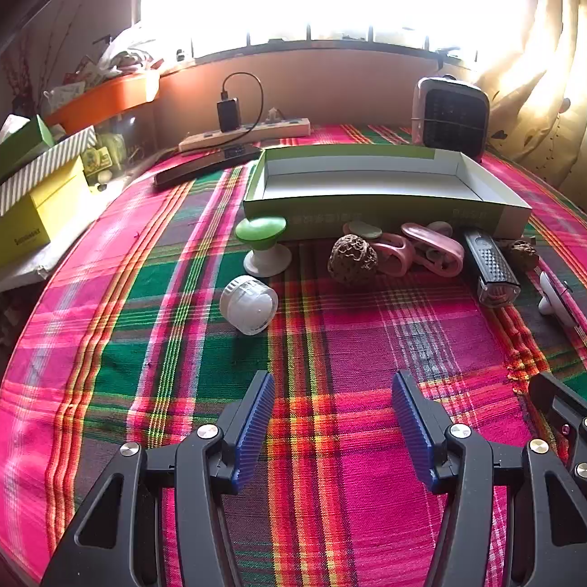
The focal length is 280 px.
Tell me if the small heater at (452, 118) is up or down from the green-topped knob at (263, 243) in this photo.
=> up
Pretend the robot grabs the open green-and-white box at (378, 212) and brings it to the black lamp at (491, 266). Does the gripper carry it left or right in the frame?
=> right
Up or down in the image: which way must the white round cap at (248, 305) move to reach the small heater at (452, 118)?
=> up
